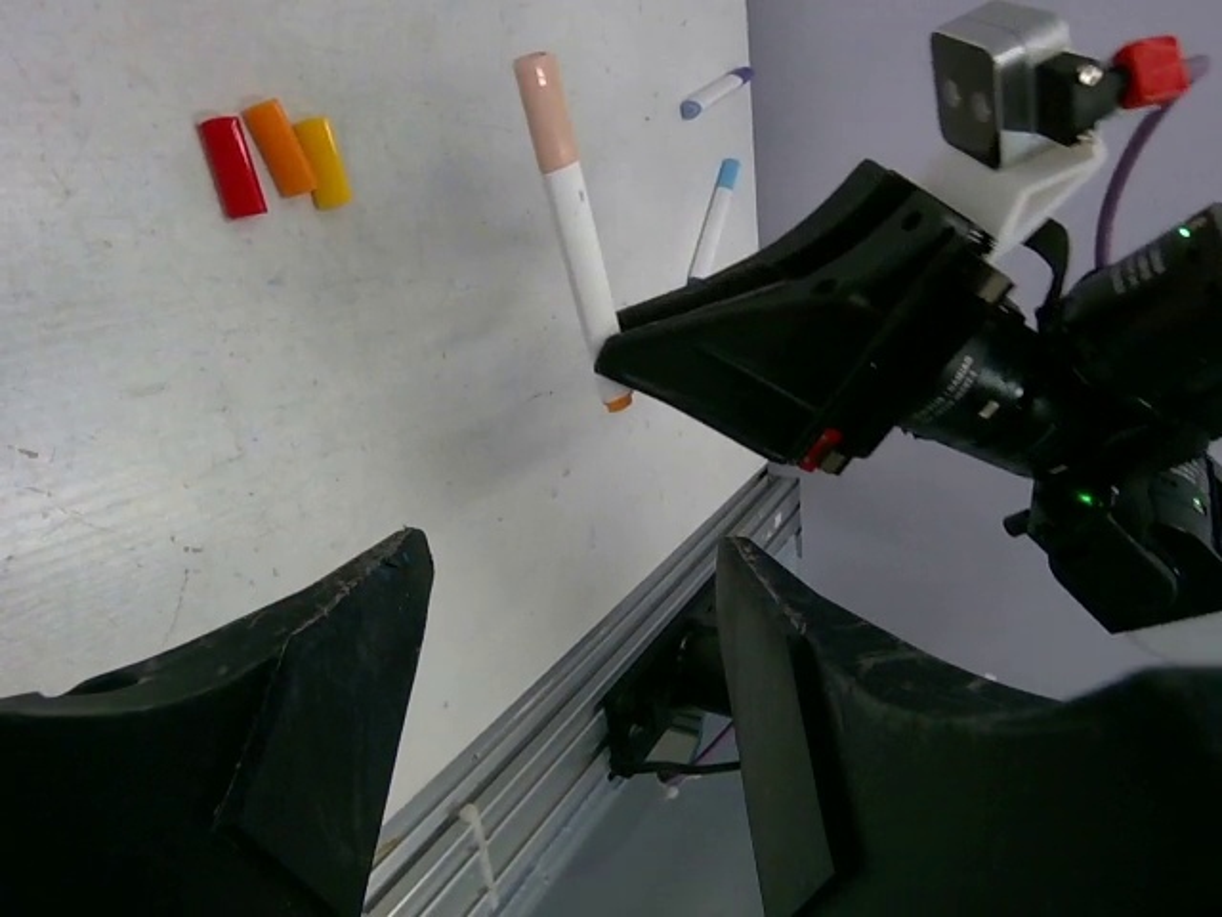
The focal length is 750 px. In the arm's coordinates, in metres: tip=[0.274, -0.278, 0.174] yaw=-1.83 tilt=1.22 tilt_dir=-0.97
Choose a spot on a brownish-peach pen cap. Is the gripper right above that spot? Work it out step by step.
Brownish-peach pen cap: at (537, 71)
Where the gripper would land: (131, 496)
Offset right in the image ≈ 0.053 m
Offset up in the image ≈ 0.120 m
Image right, in the arm's axes = (cos(yaw), sin(yaw)) = (cos(-1.83), sin(-1.83)) = (-0.256, -0.967)
Image up, in the arm's axes = (-sin(yaw), cos(yaw)) = (0.967, -0.256)
Move = offset right × image right + offset up × image up = 0.053 × (-0.256, -0.967) + 0.120 × (0.967, -0.256) = (0.102, -0.082) m
Goal = tip + move = (0.274, -0.278) + (0.102, -0.082) = (0.376, -0.360) m
Distance to move = √(0.102² + (-0.082)²) = 0.131 m
Lined up (within 0.02 m)? 0.131 ≥ 0.02, so no
